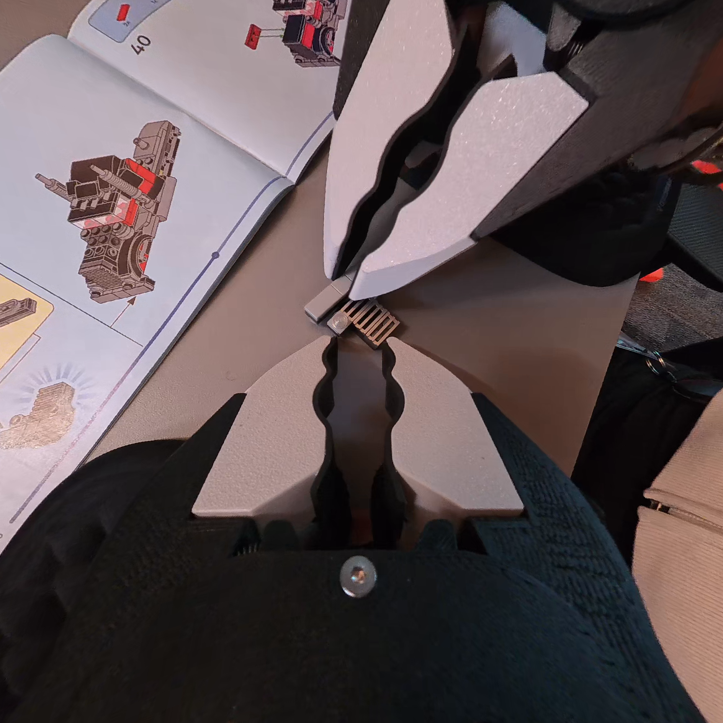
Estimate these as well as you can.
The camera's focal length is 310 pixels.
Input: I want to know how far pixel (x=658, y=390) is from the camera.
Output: approx. 23.5 cm
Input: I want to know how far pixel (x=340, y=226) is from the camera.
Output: approx. 11.9 cm
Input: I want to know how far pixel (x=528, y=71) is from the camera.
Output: approx. 9.5 cm
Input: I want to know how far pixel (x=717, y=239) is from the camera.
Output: approx. 30.8 cm
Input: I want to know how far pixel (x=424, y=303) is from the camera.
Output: approx. 15.7 cm
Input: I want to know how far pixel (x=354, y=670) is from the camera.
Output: approx. 4.0 cm
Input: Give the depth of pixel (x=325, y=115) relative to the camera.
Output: approx. 16.4 cm
